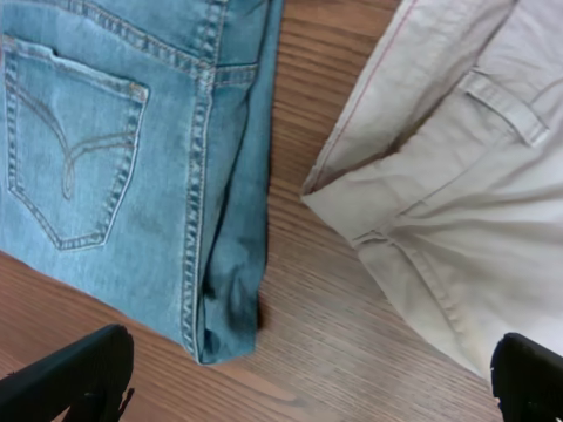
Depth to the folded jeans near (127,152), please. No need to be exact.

around 266 mm

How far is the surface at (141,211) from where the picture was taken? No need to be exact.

around 269 mm

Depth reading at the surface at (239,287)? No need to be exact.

around 287 mm

